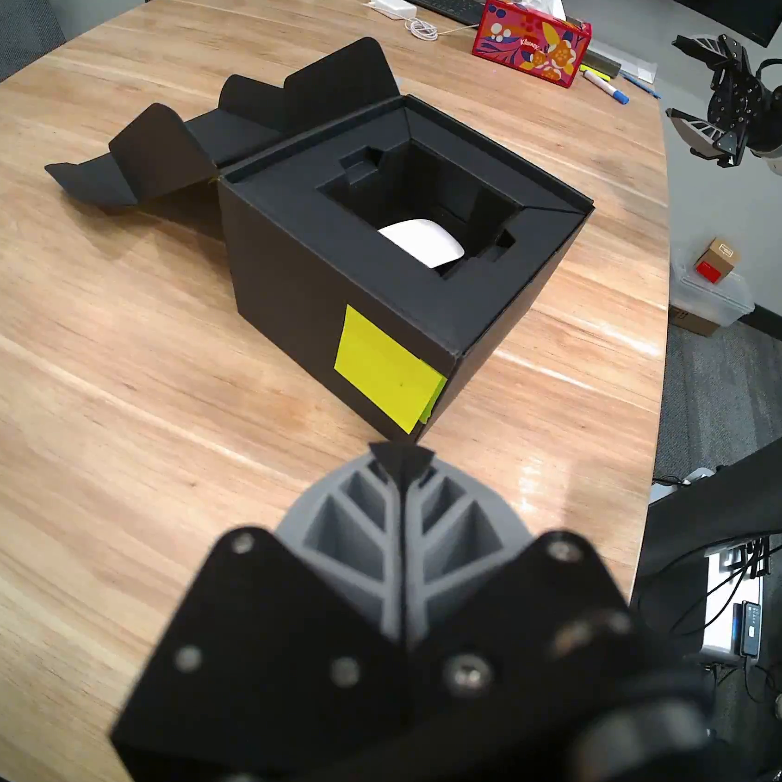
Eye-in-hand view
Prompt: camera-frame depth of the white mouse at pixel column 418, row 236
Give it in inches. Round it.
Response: 16 in.

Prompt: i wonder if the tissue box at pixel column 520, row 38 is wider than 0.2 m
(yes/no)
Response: No.

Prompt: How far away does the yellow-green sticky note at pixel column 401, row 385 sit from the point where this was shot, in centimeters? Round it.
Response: 31 cm.

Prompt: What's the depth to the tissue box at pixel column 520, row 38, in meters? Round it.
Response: 0.87 m.

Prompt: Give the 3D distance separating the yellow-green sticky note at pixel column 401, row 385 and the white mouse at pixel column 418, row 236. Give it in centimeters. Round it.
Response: 15 cm.

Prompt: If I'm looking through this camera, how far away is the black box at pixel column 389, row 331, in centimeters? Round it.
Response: 29 cm.

